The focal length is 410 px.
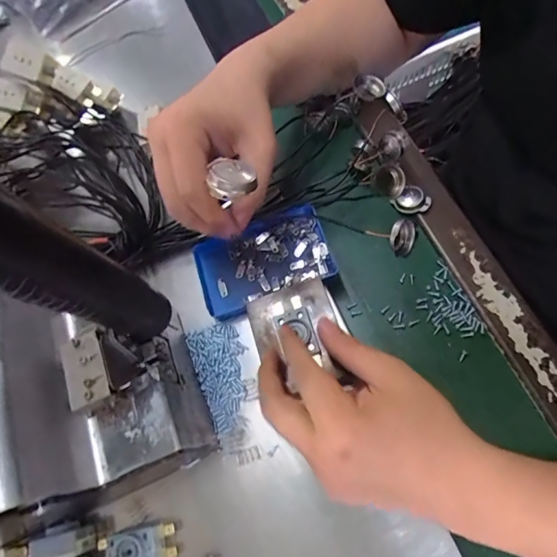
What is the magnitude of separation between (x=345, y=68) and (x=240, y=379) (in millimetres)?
296

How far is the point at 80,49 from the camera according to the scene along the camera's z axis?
506 mm

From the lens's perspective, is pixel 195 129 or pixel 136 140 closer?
pixel 195 129

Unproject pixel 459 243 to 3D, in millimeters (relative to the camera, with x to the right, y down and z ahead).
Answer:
(160, -31, 358)

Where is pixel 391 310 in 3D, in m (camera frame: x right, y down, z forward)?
(0.097, 0.028, 0.348)

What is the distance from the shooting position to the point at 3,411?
0.207 metres

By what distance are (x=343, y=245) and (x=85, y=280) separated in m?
0.243

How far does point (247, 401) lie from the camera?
0.323 meters

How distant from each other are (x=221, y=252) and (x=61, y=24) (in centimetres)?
44.8

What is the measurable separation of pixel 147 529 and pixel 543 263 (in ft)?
1.228

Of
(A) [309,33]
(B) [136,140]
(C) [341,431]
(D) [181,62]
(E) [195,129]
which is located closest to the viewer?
(C) [341,431]

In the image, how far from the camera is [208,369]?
0.334 meters

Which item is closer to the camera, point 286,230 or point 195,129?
point 195,129

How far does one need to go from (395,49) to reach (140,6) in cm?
33.7

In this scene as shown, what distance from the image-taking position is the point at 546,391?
11.99 inches

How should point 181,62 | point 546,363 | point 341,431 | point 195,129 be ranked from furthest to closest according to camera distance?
point 181,62
point 546,363
point 195,129
point 341,431

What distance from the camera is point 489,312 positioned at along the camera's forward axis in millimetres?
332

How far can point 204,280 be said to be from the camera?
35.7 centimetres

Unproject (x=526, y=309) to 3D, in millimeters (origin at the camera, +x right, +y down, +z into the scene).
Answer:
(200, 25, 327)

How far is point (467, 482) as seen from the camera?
213mm

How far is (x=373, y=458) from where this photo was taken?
0.717 ft

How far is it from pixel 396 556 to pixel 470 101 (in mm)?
939

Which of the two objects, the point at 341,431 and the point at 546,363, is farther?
the point at 546,363
